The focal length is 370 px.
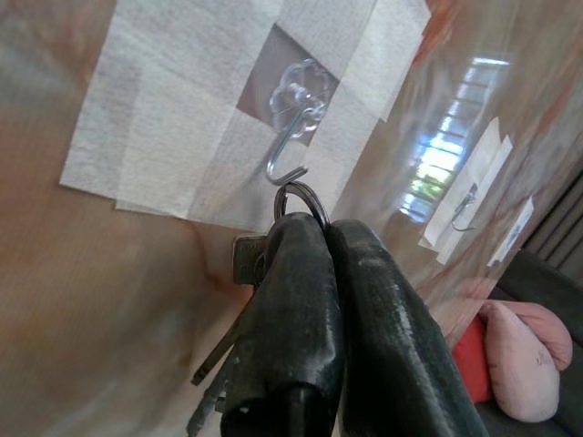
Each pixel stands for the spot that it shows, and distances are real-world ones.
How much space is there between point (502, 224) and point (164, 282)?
1.399 feet

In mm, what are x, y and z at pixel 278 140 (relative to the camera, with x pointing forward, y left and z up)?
(114, 4, 23)

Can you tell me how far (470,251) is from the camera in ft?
1.25

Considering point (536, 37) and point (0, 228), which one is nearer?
point (0, 228)

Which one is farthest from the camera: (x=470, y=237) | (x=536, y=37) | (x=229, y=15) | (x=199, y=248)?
(x=470, y=237)

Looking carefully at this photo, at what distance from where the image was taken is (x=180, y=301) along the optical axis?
0.12 m

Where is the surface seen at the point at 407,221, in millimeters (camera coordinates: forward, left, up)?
(218, -70, -4)

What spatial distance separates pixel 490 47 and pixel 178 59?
168 millimetres

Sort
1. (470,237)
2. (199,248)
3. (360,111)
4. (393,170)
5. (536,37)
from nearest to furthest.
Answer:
1. (199,248)
2. (360,111)
3. (393,170)
4. (536,37)
5. (470,237)

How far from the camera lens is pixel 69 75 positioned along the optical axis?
0.07 m

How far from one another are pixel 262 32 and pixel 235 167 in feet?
0.12

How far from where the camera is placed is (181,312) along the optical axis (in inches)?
4.78

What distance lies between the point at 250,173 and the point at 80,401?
8.6 cm

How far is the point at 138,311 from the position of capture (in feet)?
0.36

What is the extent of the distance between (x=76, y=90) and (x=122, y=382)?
0.303ft

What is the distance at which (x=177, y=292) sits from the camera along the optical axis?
0.12 metres

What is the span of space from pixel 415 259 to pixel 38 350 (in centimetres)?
22.7

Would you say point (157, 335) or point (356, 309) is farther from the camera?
point (157, 335)

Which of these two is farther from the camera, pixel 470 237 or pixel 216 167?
pixel 470 237

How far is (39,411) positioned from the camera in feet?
0.34

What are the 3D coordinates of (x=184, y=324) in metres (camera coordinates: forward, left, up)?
(0.125, 0.036, -0.037)

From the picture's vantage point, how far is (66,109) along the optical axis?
72mm

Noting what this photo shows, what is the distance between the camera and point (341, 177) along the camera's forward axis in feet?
0.48
